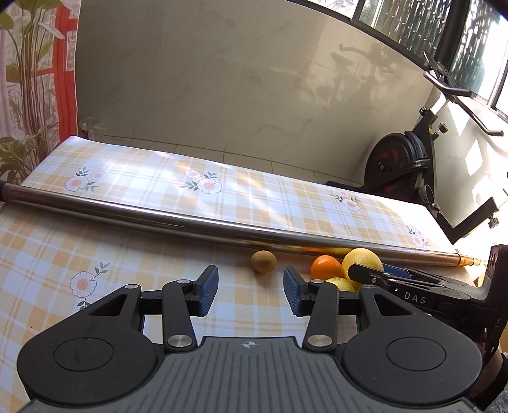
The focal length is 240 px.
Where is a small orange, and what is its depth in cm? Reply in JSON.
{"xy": [325, 267], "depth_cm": 26.1}
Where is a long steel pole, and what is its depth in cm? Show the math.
Pixel: (209, 230)
Endpoints: (237, 245), (241, 223)
Size in pixels = sqrt((241 - 237)^2 + (245 - 223)^2) = 22 px
Actual size ≈ 2.6 cm
Distance = focal length * actual size / size in pixels = 240 * 2.6 / 22 = 28.4 cm
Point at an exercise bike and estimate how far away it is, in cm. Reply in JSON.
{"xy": [401, 165], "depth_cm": 106.2}
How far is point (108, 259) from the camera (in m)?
0.226
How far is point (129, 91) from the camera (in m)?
1.110
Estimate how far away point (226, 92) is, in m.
1.179
